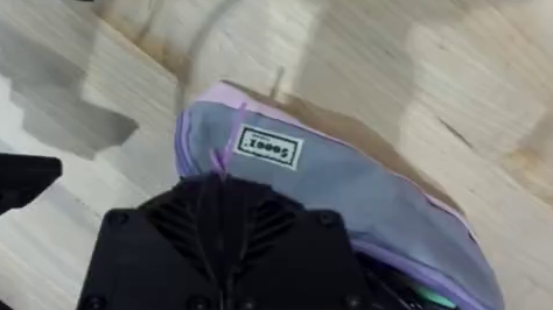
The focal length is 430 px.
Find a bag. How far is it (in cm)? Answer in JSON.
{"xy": [365, 203], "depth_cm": 23.8}
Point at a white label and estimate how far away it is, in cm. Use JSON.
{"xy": [268, 146], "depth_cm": 25.5}
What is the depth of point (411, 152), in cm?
29.4
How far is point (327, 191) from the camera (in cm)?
24.2
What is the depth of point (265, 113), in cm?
27.4
